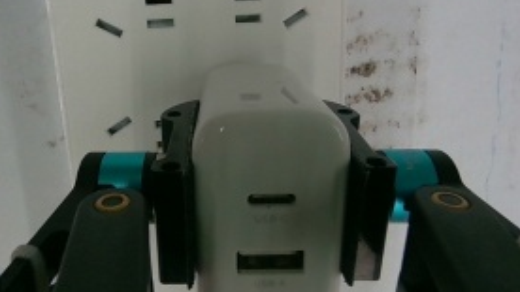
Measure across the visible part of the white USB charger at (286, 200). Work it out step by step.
Real span ≈ 2.8 cm
Edge pixels: (196, 200), (345, 200)
Apparent span = 345 - 196 = 149 px
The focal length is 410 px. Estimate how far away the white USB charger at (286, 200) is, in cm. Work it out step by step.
Distance from the camera = focal length · real span / apparent span = 410 · 2.8 / 149 = 7.7 cm
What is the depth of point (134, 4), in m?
0.115
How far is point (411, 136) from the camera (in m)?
0.168
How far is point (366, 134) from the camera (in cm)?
16.5
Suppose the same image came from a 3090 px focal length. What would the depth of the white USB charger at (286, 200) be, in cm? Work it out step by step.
Distance from the camera = focal length · real span / apparent span = 3090 · 2.8 / 149 = 58.1 cm
